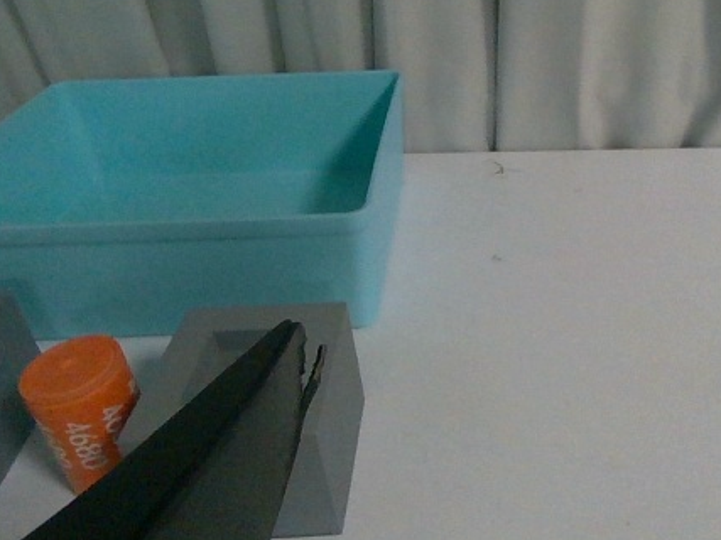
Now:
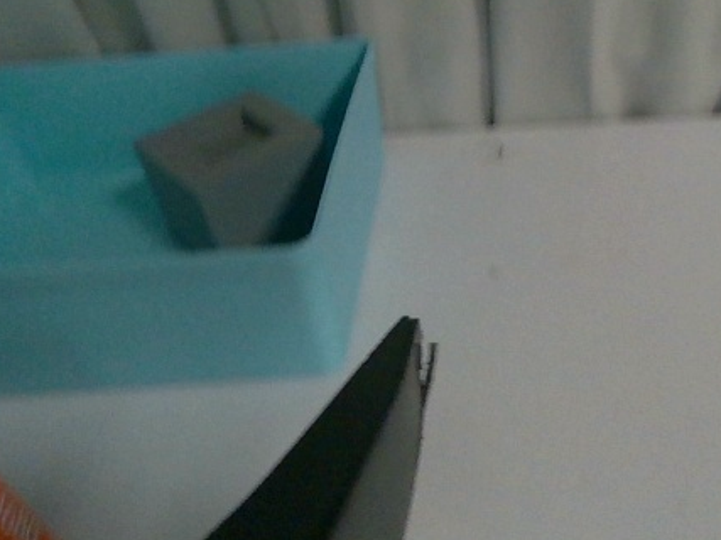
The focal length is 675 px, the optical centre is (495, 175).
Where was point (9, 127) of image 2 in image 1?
[90, 133]
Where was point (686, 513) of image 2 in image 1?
[643, 428]
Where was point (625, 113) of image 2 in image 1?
[606, 146]
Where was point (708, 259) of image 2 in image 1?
[670, 255]
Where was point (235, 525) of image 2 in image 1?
on the gripper
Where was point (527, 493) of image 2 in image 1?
[522, 413]
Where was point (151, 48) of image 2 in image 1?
[216, 74]
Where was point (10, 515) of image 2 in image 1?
[139, 398]
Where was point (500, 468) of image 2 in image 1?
[501, 396]
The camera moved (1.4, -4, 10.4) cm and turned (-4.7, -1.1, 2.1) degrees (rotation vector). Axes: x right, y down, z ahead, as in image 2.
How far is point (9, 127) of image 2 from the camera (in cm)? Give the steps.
Same point in image 1: (90, 133)
Lens distortion: small
With the camera's turn undone = (90, 133) rotated by (4.7, 1.1, -2.1) degrees = (102, 92)
Disparity in x = 102 - 9 = 93 px
Pixels from centre = 102 - 495 = -393 px
Depth = (focal length * move right - pixels from centre * move ahead) / disparity = (675 * 1.4 - (-393) * 10.4) / 93 = (945 - (-4087.2)) / 93 = 5032.2 / 93 = 54.1 cm
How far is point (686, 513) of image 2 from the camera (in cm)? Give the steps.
Same point in image 1: (643, 428)
Lens distortion: small
With the camera's turn undone = (643, 428) rotated by (4.7, 1.1, -2.1) degrees = (661, 362)
Disparity in y = 362 - 513 = -151 px
Pixels from centre = 362 - 175 = 187 px
Depth = (focal length * move down - pixels from centre * move ahead) / disparity = (675 * (-4) - 187 * 10.4) / (-151) = (-2700 - 1944.8) / (-151) = -4644.8 / (-151) = 30.8 cm
